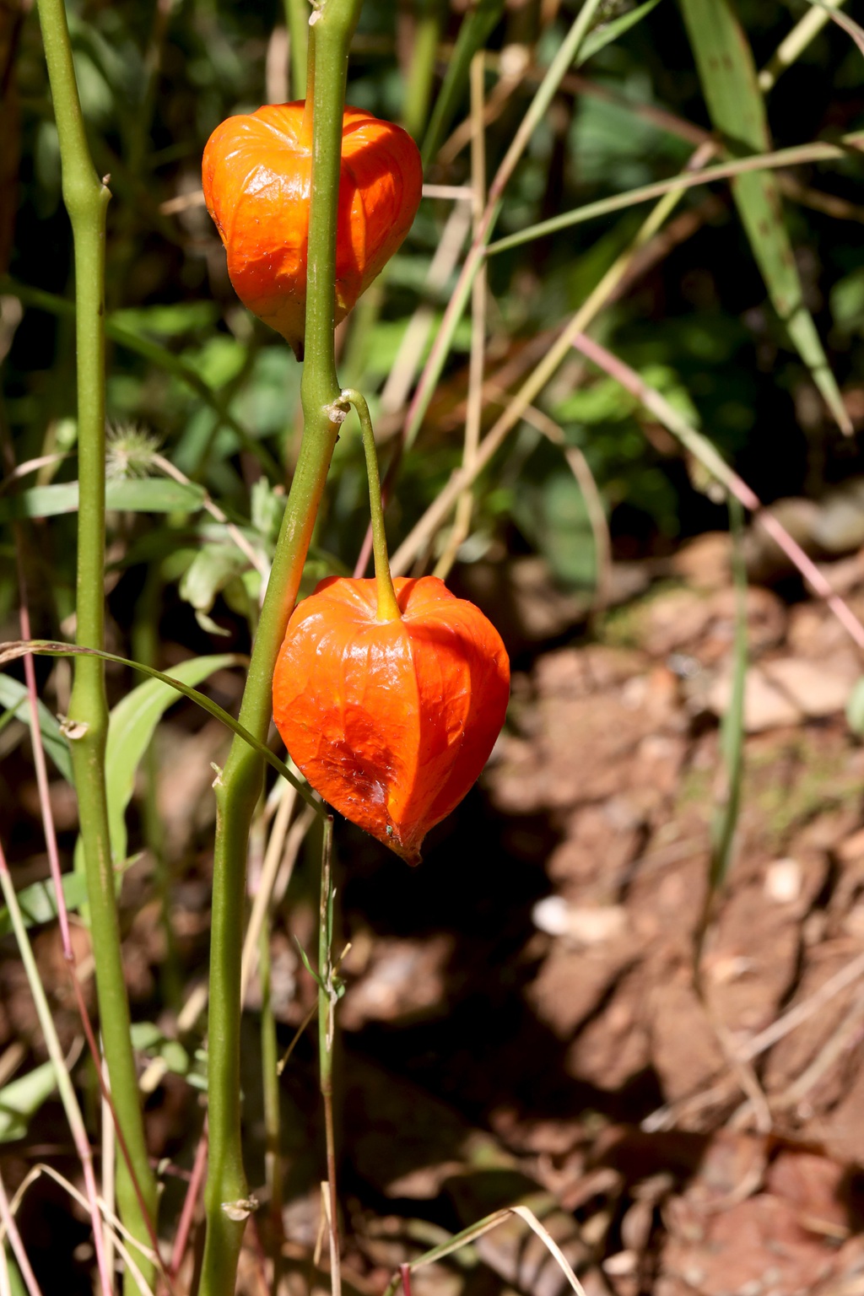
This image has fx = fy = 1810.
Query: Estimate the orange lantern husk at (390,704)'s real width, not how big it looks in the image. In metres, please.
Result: 0.044
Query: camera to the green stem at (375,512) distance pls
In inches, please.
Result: 11.1
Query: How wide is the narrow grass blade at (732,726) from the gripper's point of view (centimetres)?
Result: 0.5
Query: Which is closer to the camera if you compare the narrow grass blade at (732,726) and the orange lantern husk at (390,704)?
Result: orange lantern husk
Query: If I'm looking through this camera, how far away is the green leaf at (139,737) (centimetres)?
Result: 38.2
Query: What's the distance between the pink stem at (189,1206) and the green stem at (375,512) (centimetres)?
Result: 17.3
